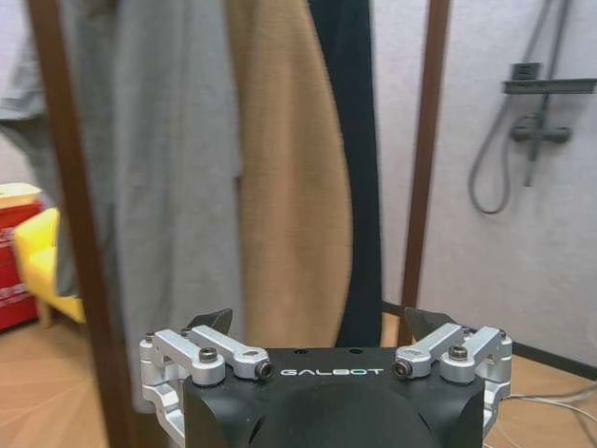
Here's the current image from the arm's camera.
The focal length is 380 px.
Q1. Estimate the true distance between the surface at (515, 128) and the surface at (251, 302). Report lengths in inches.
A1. ~54.7 inches

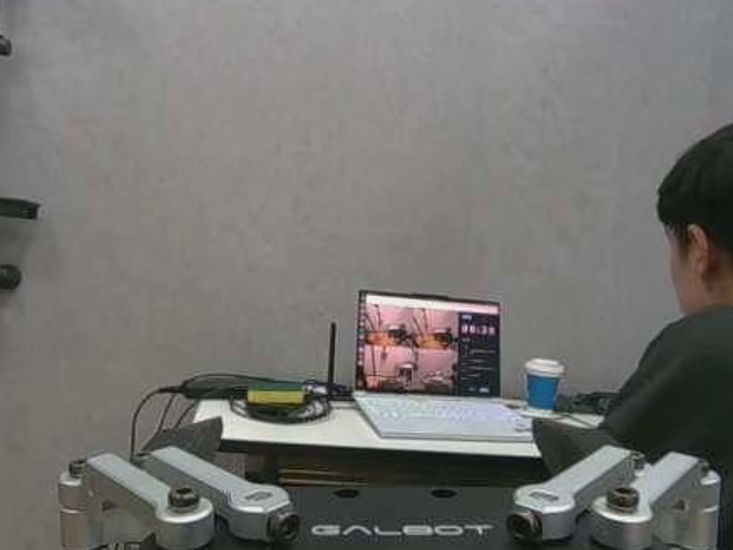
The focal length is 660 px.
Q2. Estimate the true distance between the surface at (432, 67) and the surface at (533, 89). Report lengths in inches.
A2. ~10.5 inches

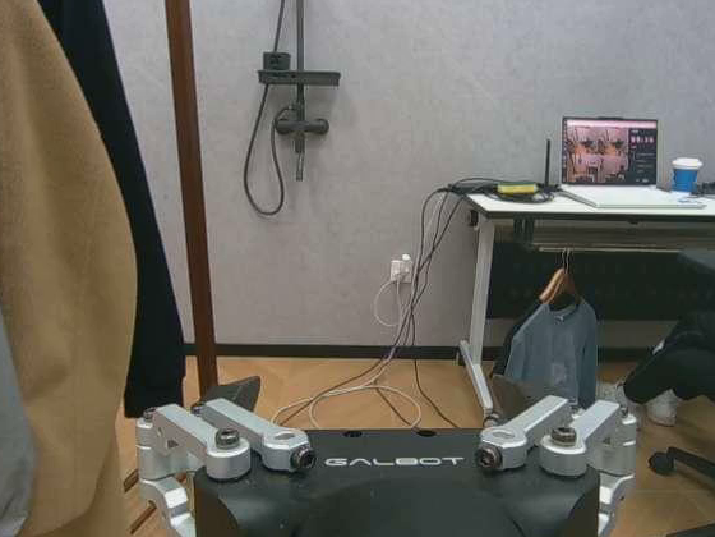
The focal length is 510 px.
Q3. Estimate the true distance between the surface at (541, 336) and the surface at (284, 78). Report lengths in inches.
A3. ~45.1 inches

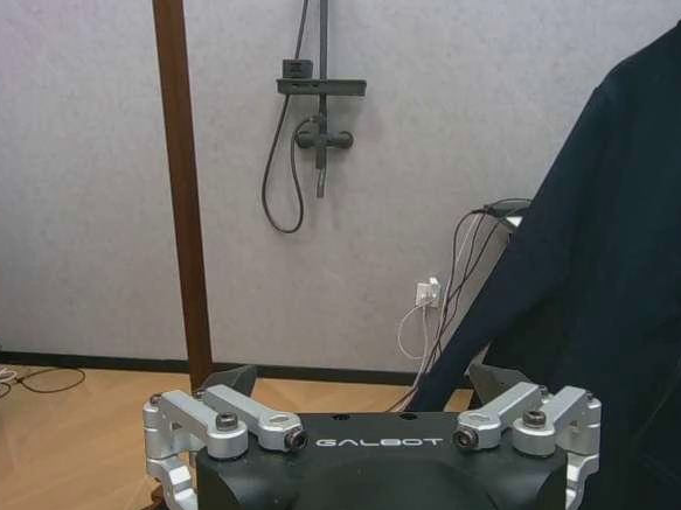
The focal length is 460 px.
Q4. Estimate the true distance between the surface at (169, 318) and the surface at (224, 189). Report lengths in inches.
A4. ~22.3 inches

